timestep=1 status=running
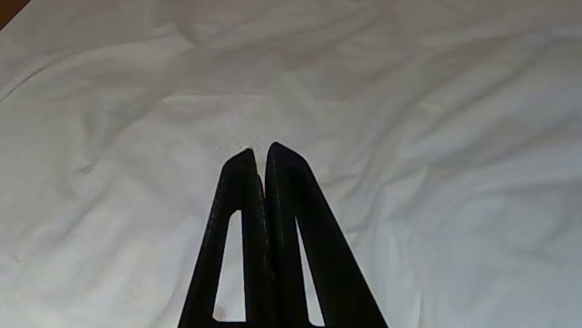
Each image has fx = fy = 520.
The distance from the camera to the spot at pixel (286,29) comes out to 662 mm.
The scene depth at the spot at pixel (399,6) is 715 mm.
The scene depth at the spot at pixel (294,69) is 566 mm.
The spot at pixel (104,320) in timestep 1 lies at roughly 472 mm from the camera.
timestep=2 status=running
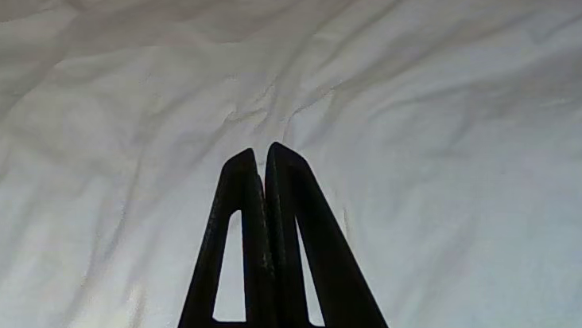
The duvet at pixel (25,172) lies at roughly 432 mm from the camera.
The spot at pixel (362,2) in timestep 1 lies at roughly 723 mm from the camera.
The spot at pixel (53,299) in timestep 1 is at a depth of 482 mm.
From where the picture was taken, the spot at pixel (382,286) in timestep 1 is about 425 mm away.
